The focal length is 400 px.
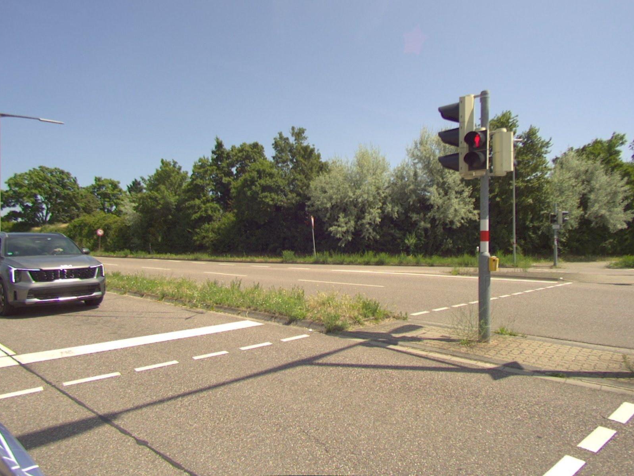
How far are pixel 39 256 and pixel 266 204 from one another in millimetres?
20560

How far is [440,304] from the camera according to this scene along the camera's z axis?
883 centimetres

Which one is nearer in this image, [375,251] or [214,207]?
[375,251]

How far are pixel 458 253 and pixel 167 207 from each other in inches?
990

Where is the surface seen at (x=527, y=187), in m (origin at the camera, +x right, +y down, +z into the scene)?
(14.08, -3.29, 26.61)

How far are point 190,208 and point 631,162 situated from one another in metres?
35.1

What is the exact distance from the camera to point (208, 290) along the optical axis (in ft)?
33.7

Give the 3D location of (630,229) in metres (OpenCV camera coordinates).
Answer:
(21.90, -0.60, 27.93)

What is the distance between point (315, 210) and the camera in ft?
93.1

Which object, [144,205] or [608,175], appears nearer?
[608,175]

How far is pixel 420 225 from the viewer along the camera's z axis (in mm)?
26006

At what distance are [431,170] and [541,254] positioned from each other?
925cm

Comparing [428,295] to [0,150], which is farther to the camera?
[0,150]

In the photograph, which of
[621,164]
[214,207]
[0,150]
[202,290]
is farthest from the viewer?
[214,207]

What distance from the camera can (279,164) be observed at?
3328 cm

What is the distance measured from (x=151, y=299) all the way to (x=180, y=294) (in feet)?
2.80

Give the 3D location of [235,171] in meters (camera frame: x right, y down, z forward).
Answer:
(-8.30, -6.57, 40.40)

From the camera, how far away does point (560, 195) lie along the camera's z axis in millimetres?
26275

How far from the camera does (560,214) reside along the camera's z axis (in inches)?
891

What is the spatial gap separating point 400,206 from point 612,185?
13440mm

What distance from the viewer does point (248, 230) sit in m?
32.5

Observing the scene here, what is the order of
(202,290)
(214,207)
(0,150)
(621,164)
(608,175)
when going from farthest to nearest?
(214,207), (621,164), (608,175), (0,150), (202,290)

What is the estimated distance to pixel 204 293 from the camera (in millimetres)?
9335
